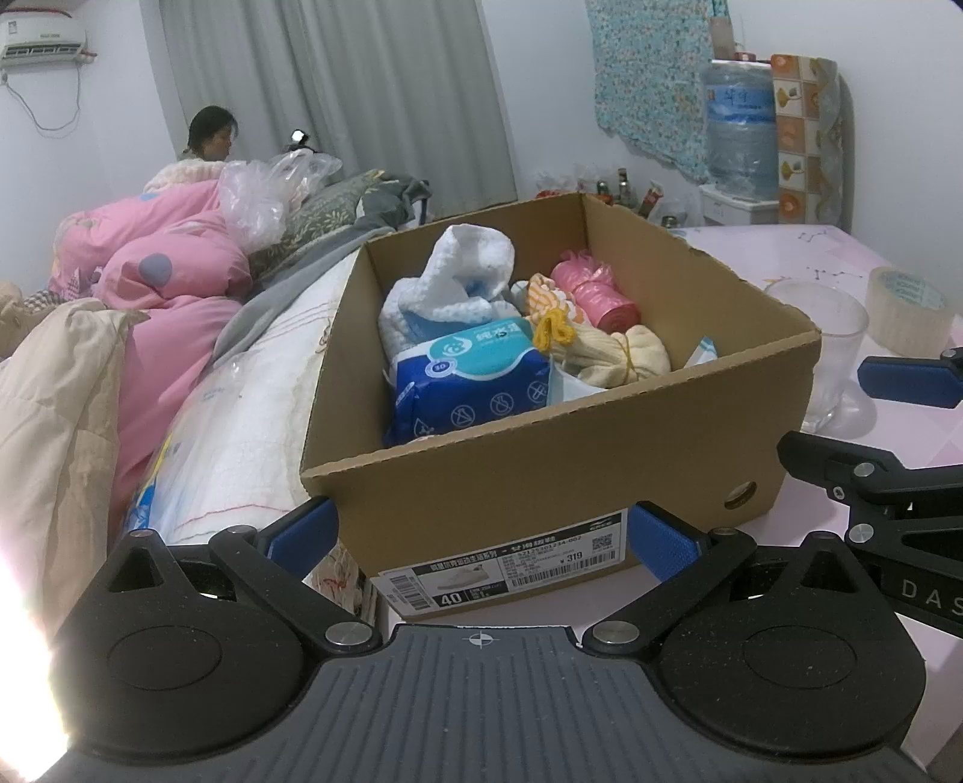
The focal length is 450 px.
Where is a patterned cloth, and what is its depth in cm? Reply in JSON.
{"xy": [653, 47], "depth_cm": 139.2}
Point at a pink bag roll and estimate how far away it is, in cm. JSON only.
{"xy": [590, 281], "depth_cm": 37.4}
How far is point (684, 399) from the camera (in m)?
0.149
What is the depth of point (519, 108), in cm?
223.7
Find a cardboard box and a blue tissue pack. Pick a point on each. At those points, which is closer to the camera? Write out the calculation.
Cardboard box: at (684, 438), depth ~ 16.0 cm
Blue tissue pack: at (473, 376), depth ~ 27.6 cm
Comparison: 16.0 < 27.6
Closer to the camera: cardboard box
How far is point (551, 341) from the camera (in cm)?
30.1
